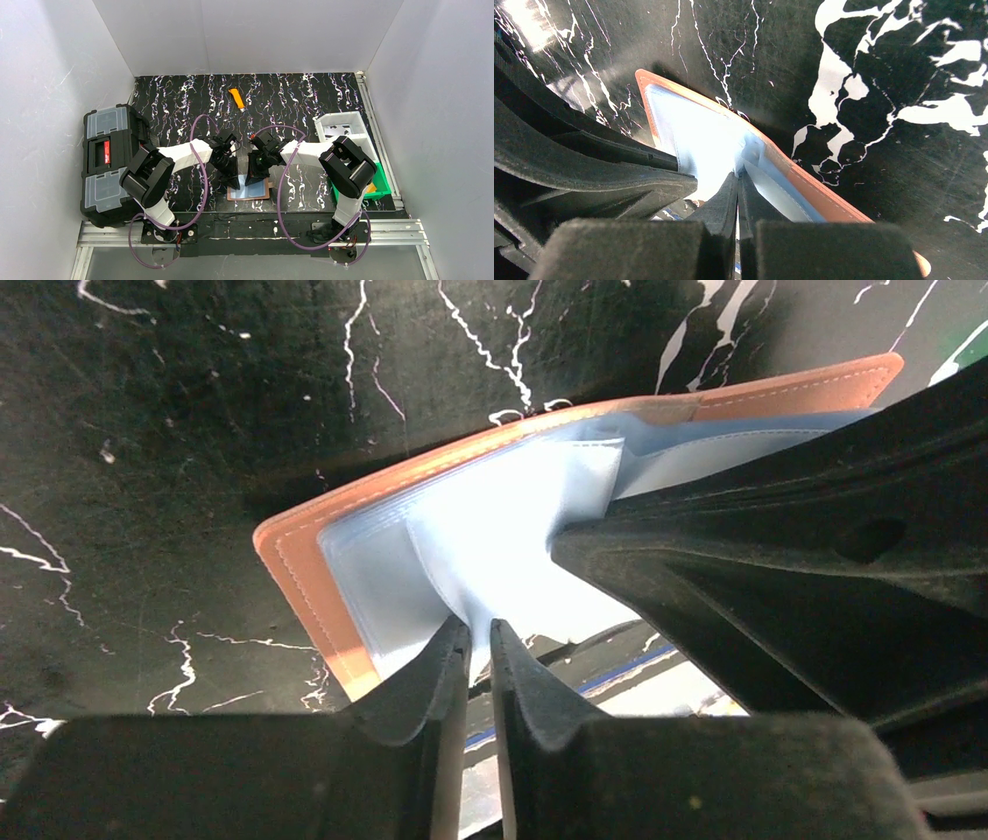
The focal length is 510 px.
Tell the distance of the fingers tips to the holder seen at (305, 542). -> 6.2 centimeters
